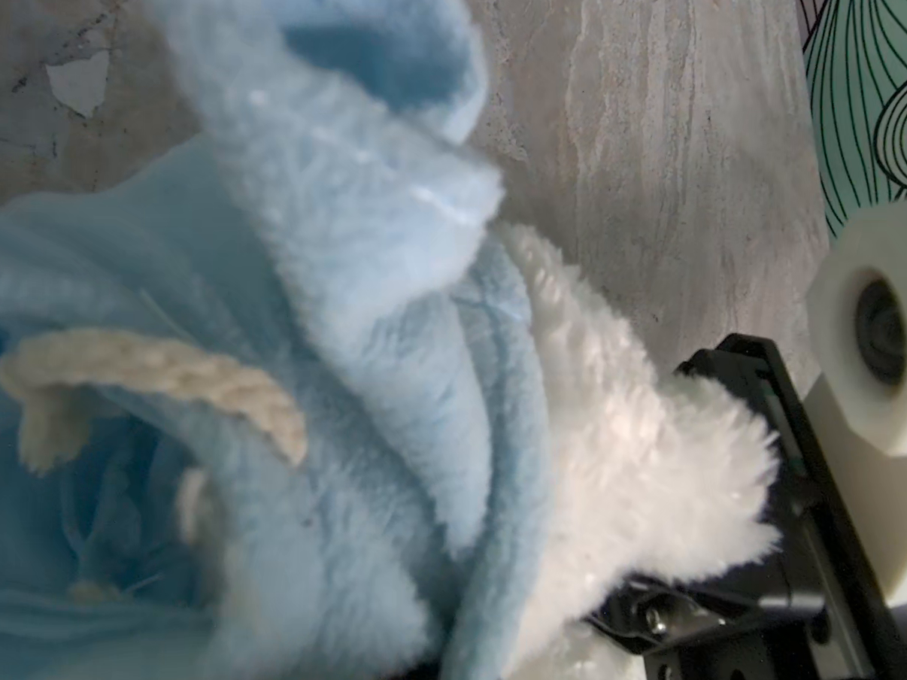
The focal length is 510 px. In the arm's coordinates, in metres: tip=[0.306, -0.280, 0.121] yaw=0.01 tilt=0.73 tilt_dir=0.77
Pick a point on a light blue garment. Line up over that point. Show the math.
Light blue garment: pixel (295, 244)
Going straight down, the gripper lands at: (269, 507)
Error right in the image ~ -0.034 m, after correcting for the viewing angle (in raw pixels, the point is right of the landing spot)
Error up in the image ~ 0.062 m
Image right, in the arm's axes = (cos(yaw), sin(yaw)) = (cos(0.01), sin(0.01)) = (1.000, 0.010)
Image up, in the arm's axes = (-sin(yaw), cos(yaw)) = (-0.010, 1.000)
Move = error right * image right + error up * image up = -0.034 * (1.000, 0.010) + 0.062 * (-0.010, 1.000) = (-0.035, 0.062) m
Goal = tip + move = (0.306, -0.280) + (-0.035, 0.062) = (0.271, -0.218) m
Distance to move = sqrt((-0.035)**2 + 0.062**2) = 0.071 m
Lined up before the move (within 0.02 m)? 0.071 >= 0.02, so no
